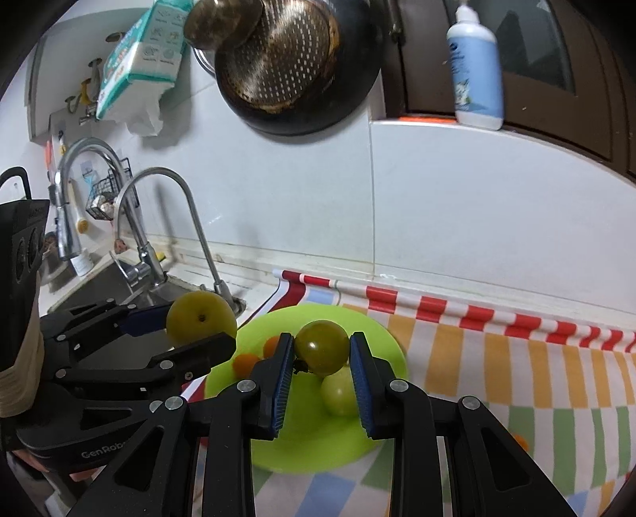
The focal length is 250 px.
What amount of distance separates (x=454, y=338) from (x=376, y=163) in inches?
9.23

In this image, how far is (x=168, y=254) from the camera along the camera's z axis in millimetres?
564

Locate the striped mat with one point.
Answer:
(536, 381)

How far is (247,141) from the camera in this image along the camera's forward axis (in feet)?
1.005

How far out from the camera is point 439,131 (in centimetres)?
20.1

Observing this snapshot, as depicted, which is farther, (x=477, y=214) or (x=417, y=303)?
(x=417, y=303)

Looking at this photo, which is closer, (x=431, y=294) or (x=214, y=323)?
(x=214, y=323)

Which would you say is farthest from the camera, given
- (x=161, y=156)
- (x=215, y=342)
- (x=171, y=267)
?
(x=171, y=267)

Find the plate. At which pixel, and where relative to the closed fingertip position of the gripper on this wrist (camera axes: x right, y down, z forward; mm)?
[310, 442], offset (-11, 116, 54)

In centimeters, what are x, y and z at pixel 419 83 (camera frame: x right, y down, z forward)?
(12.6, -24.3, 22.5)

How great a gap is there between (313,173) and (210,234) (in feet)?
0.902

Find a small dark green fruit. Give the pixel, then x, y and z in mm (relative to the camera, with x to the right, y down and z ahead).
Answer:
[321, 348], at (0, 35, 110)

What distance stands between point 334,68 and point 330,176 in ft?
0.447

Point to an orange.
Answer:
(521, 442)

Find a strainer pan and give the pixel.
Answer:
(294, 64)

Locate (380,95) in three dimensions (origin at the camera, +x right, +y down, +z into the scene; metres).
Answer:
(0.073, -0.221, 0.239)

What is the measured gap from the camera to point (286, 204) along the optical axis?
0.340 metres

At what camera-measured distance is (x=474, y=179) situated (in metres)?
0.211

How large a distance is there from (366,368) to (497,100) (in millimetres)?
287

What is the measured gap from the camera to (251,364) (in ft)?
0.791

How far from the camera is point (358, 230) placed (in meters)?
0.313

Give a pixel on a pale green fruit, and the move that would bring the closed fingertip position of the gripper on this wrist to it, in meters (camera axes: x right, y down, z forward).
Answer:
(338, 391), offset (0.013, 0.066, 0.067)

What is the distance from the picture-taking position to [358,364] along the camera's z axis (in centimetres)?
9.3
